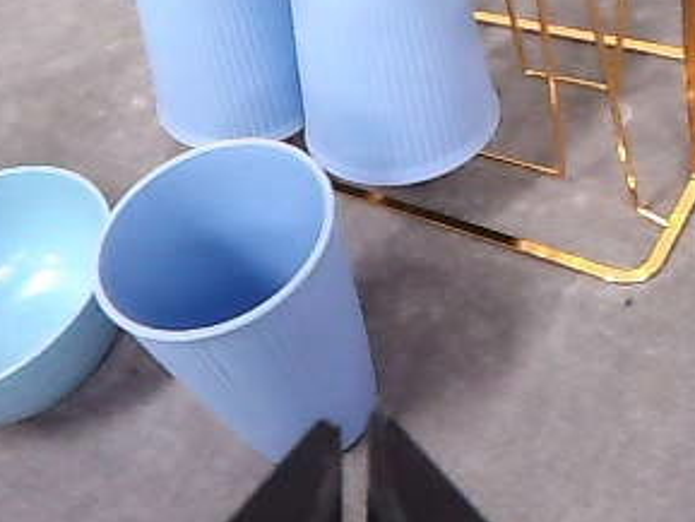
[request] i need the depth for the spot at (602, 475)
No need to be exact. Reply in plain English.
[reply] I'd say 0.38 metres.
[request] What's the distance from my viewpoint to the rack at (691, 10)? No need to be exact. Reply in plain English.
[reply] 0.38 metres, roughly.
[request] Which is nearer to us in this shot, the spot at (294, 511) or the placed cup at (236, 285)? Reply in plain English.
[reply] The spot at (294, 511) is closer.
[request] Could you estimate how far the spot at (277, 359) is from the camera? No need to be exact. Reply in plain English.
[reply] I'd estimate 0.34 metres.
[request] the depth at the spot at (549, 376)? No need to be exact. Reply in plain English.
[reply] 0.41 metres.
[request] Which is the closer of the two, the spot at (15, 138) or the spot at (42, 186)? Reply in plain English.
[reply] The spot at (42, 186) is in front.
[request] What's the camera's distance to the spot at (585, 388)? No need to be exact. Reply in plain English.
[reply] Roughly 0.40 metres.
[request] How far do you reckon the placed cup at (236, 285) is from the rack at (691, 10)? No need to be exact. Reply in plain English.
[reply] My estimate is 0.19 metres.
